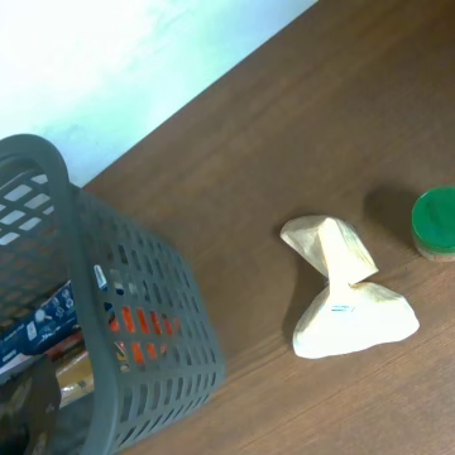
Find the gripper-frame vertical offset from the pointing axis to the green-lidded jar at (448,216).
down: 9.2 centimetres
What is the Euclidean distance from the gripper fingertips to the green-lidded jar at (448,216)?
about 36.5 centimetres
